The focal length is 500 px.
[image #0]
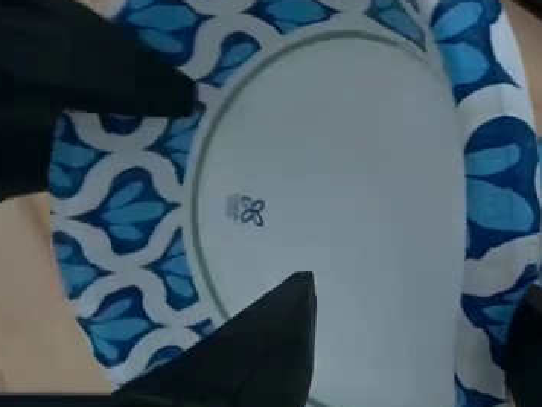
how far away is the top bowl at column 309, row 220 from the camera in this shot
6.2 inches.
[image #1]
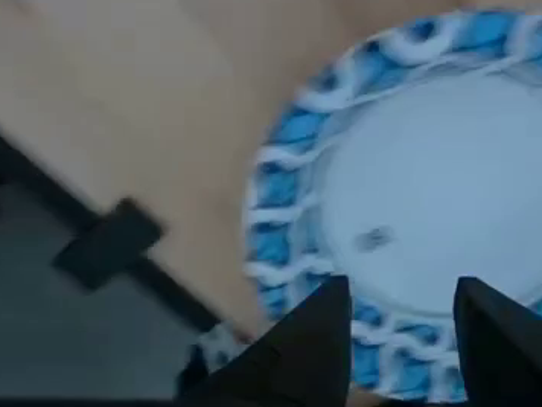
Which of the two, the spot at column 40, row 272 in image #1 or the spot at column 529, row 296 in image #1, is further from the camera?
The spot at column 40, row 272 in image #1.
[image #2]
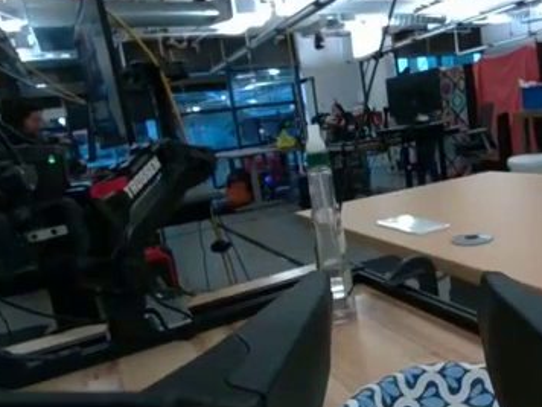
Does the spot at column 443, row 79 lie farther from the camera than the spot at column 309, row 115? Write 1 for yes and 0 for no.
0
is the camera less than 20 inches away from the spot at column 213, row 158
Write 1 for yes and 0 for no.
0
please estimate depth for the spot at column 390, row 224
41.5 inches.
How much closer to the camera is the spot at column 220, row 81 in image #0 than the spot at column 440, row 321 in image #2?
18.7 inches.
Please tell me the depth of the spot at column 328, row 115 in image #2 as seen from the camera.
201.4 inches.
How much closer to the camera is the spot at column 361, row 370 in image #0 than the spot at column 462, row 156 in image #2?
145.1 inches.
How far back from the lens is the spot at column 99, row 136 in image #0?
6.5 inches.
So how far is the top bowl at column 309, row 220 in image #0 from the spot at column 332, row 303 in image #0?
1.1 inches.
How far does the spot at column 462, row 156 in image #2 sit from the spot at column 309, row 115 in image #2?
74.7 inches.
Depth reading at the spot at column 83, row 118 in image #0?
6.5 inches.
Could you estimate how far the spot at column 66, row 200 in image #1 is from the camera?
10.2 inches.
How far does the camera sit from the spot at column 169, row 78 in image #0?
5.9 inches.
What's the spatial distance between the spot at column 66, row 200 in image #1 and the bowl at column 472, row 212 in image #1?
7.8 inches.
